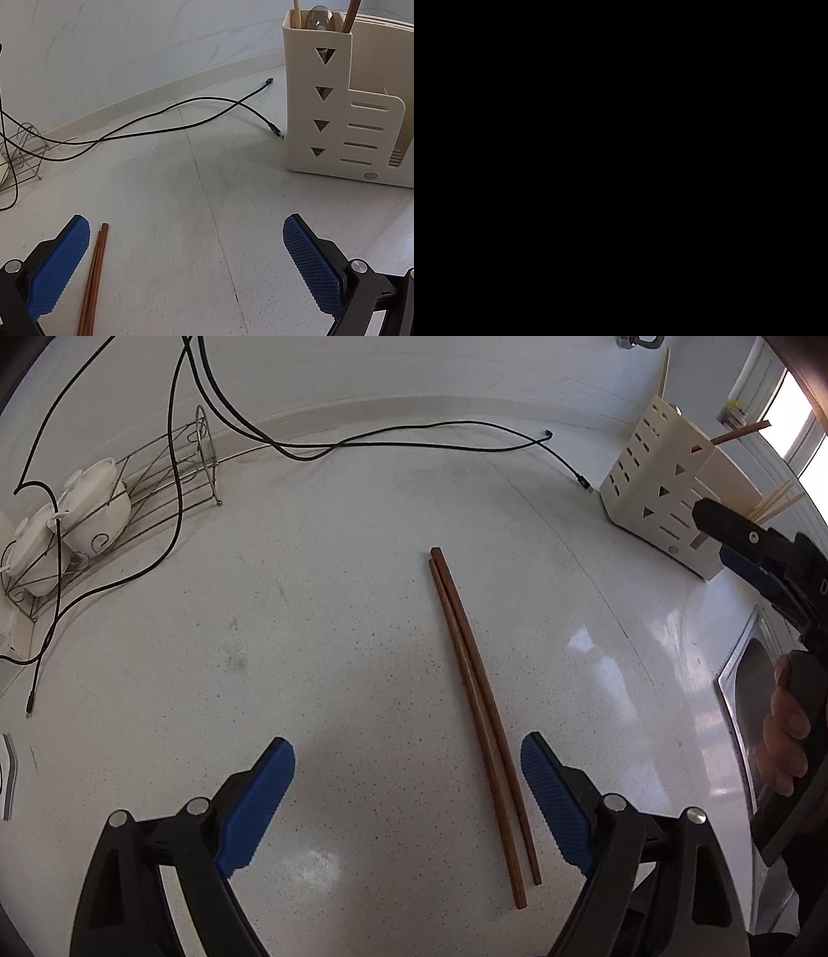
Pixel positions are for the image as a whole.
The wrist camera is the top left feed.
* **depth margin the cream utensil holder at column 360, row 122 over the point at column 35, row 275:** 13 centimeters
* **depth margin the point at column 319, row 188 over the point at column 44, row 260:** 19 centimeters
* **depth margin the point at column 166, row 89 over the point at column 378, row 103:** 27 centimeters
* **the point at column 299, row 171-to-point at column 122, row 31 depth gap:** 7 centimeters
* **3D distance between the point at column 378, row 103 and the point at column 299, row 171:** 13 centimeters
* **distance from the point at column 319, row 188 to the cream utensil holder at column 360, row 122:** 9 centimeters
